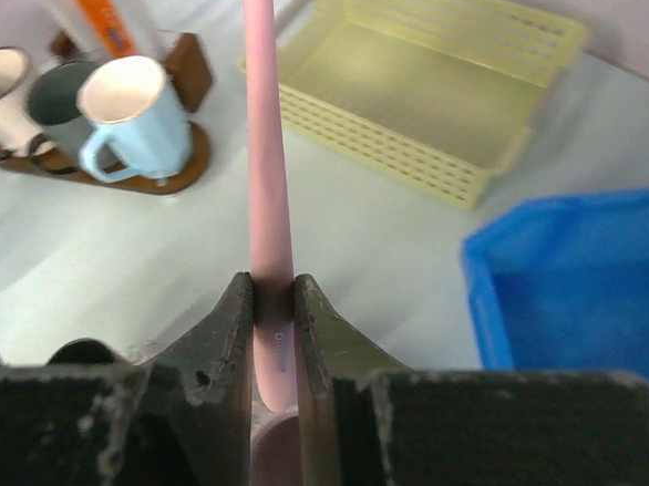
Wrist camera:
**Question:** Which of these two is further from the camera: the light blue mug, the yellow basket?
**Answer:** The yellow basket is more distant.

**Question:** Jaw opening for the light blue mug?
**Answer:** About 93 mm across.

